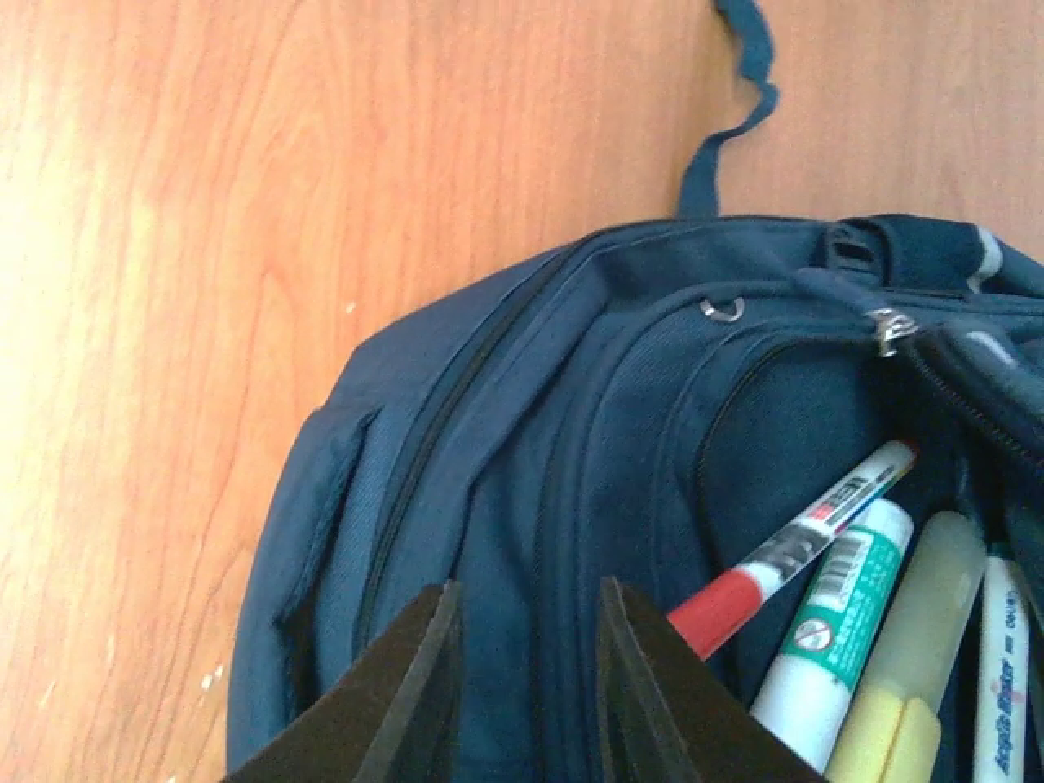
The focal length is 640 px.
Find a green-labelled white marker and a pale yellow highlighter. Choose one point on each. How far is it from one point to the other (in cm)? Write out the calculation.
Green-labelled white marker: pixel (840, 620), depth: about 17.2 cm
Pale yellow highlighter: pixel (915, 654), depth: about 19.1 cm
Gap in the image plane: about 3.7 cm
Depth gap = 19.1 - 17.2 = 1.9 cm
Straight-line distance = sqrt(gap in the image plane^2 + depth gap^2) = sqrt(3.7^2 + 1.9^2) = 4.2 cm
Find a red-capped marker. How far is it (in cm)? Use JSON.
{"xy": [783, 565], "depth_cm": 16.1}
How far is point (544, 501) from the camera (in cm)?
15.9
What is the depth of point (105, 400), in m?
0.200
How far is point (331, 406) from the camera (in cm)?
19.5
